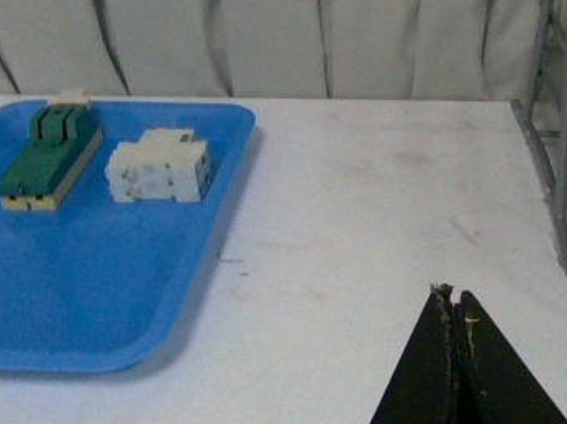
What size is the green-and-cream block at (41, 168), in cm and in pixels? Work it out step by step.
Physical span ≈ 12.0 cm
Edges: (13, 211), (85, 103)
Span in the image = √((85 - 13)² + (211 - 103)²) = 130 px
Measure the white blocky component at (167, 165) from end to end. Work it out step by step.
Physical span ≈ 8.5 cm
Edges: (107, 165), (210, 165)
Span in the image = 210 - 107 = 103 px
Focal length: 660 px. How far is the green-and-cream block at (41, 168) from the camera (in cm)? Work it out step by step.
Distance from the camera = focal length × physical span / span in the image = 660 × 12.0 / 130 = 60.9 cm
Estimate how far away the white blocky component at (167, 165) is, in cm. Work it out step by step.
Distance from the camera = focal length × physical span / span in the image = 660 × 8.5 / 103 = 54.5 cm
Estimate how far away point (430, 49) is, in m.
0.689
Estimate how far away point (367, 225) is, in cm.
54.5
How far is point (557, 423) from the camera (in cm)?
7.1
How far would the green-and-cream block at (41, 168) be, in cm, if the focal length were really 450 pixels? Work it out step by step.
Distance from the camera = focal length × physical span / span in the image = 450 × 12.0 / 130 = 41.5 cm
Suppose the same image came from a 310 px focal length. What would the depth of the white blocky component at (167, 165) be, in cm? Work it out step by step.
Distance from the camera = focal length × physical span / span in the image = 310 × 8.5 / 103 = 25.6 cm
